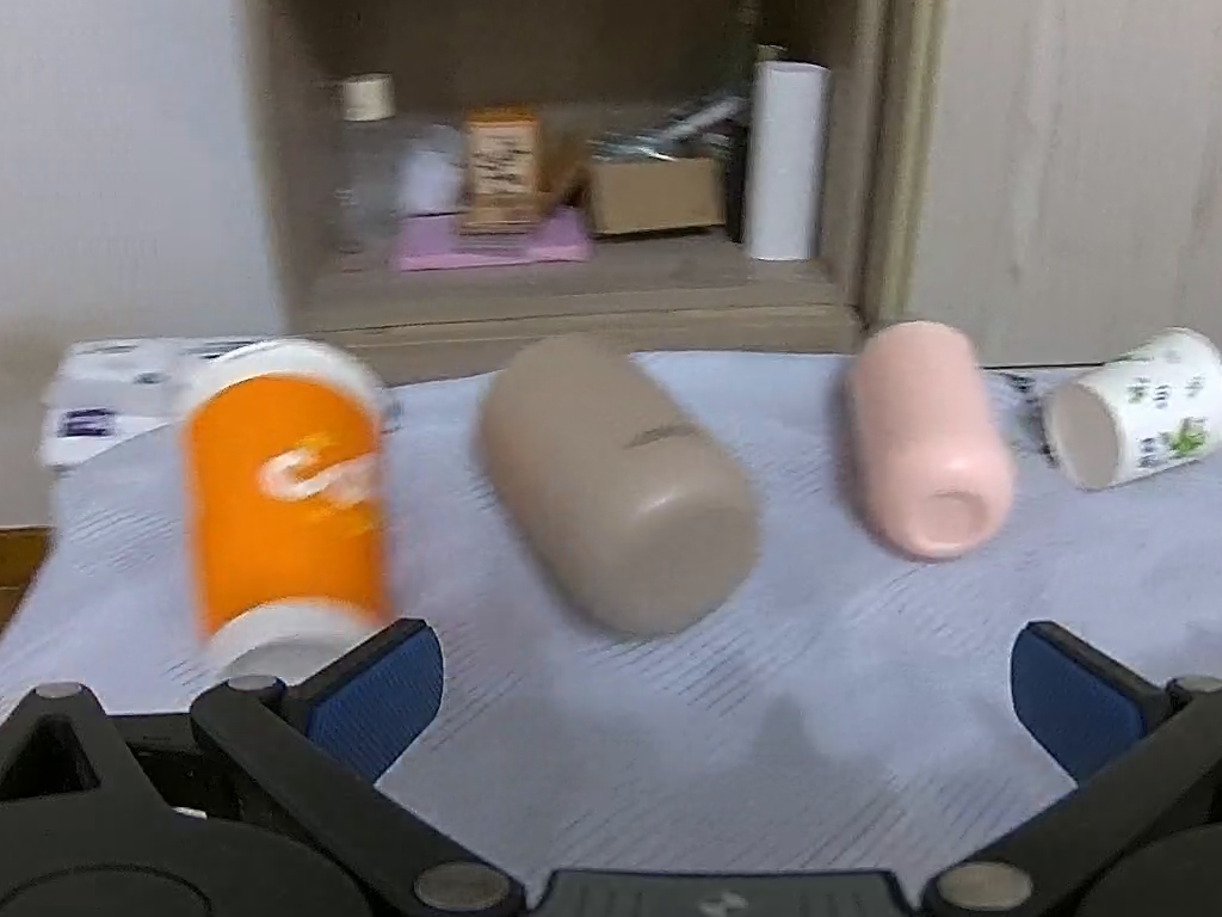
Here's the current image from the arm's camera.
### If the orange paper cup and the paper roll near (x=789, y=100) traded places, would the orange paper cup end up to the left or right of the paper roll?
Right.

### Suppose the orange paper cup stays put and the paper roll gets nudged away from it. Seen from the camera, does the paper roll slide left or right?
Right.

### Moving straight at a fixed speed, which of the pink tumbler near (x=934, y=462) or the paper roll would take the camera fewer seconds to touch?
The pink tumbler.

### From the camera's view, to catch the beige tumbler near (x=630, y=505) before it topples sideways into the pink tumbler near (x=934, y=462), put the support on its left or right side?
Right.

### As a diptych made by cutting this image in two, which panel omits the pink tumbler near (x=934, y=462), right or left?
Left.

